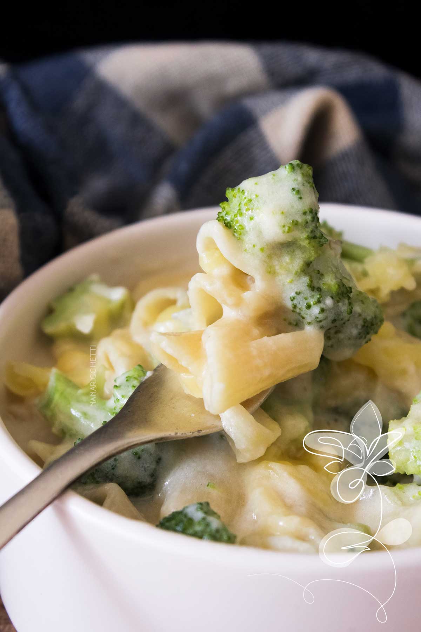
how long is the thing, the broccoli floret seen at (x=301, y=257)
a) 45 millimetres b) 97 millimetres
a)

